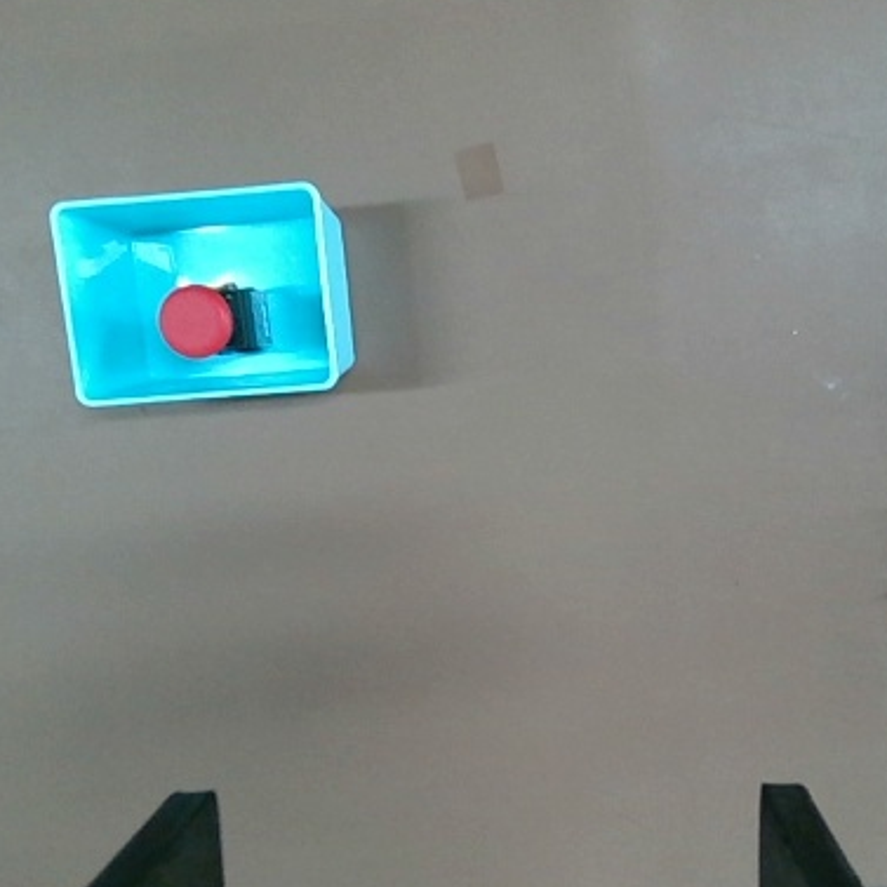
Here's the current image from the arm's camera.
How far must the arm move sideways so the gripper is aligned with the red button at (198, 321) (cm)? left 17.6 centimeters
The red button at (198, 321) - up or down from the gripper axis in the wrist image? up
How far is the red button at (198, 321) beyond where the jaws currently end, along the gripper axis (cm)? 32.3 centimeters
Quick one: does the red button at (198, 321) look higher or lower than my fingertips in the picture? higher
